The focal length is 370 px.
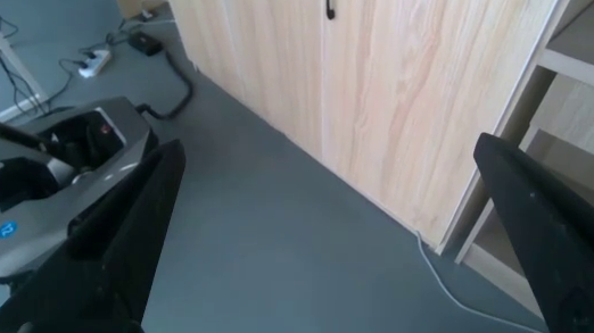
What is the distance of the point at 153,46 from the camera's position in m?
1.67

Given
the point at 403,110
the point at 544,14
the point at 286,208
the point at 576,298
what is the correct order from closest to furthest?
the point at 576,298 < the point at 544,14 < the point at 403,110 < the point at 286,208

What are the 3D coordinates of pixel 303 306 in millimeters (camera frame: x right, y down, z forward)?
(20, 381, 1015)

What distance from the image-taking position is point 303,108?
1.12 m

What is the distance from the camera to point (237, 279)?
3.502ft

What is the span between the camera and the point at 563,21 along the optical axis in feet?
1.82

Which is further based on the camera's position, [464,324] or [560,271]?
[464,324]

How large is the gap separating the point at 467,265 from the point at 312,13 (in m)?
0.80

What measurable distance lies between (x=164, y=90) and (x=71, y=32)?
0.73m

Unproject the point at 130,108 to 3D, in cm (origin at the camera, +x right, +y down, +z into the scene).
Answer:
(-52.2, -18.1, 117.3)

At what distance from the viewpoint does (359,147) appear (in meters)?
1.03

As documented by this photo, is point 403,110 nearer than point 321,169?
Yes

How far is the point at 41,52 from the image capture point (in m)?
1.74

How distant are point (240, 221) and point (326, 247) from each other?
0.911 feet

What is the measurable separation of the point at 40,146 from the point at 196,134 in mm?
492

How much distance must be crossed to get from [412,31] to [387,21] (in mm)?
56

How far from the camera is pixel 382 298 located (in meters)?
1.02

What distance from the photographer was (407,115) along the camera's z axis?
83.2cm

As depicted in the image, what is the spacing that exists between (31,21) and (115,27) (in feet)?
1.68

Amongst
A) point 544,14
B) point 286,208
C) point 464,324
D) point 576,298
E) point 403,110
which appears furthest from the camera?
point 286,208

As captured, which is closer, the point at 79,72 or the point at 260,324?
the point at 260,324

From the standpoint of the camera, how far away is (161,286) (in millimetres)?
1067

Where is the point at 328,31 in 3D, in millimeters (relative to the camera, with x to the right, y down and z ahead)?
(74, -310, 858)
